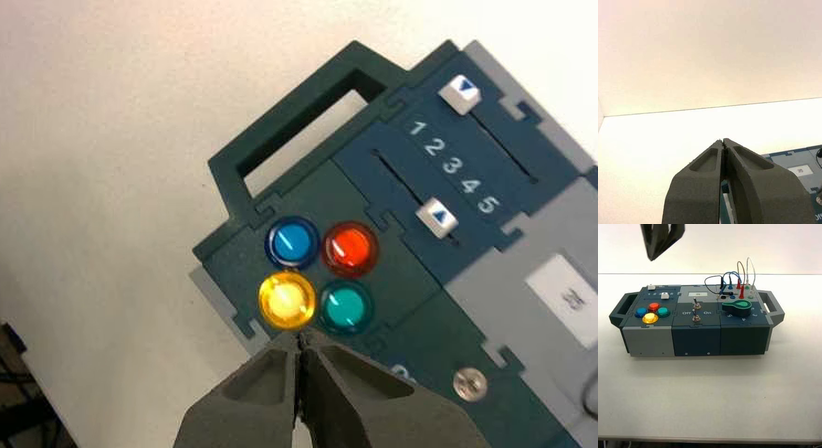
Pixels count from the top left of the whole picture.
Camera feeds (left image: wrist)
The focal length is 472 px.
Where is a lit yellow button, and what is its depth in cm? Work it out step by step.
Position in the image: (287, 300)
Edges: (257, 300), (316, 300)
Size in the image = 316 - 257 = 59 px
True size ~ 3.4 cm
Distance = focal length * true size / size in the image = 472 * 3.4 / 59 = 27.2 cm
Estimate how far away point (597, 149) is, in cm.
34.4
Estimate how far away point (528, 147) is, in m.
0.268
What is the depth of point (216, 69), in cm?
38.6
